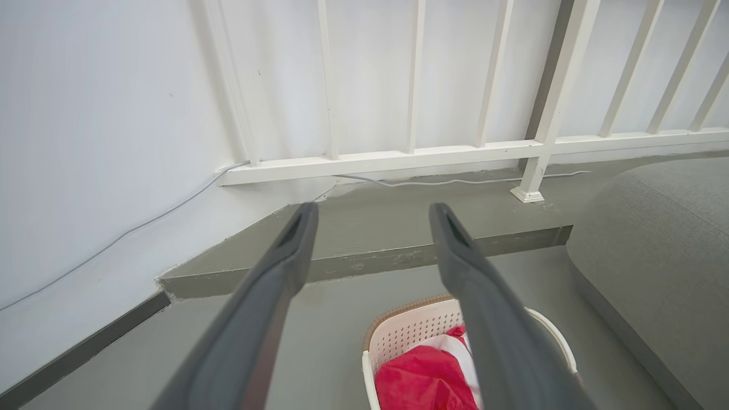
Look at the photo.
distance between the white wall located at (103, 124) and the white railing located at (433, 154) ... 68.9 cm.
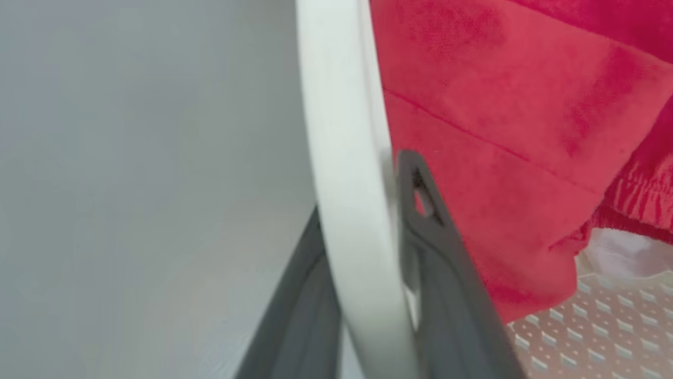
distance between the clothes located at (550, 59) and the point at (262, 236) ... 16.3 cm.
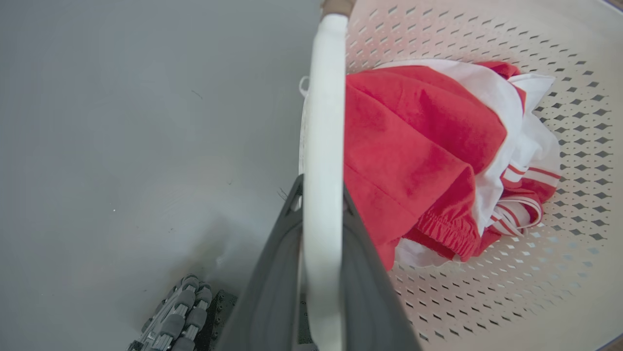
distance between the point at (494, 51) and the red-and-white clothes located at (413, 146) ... 12.8 cm.
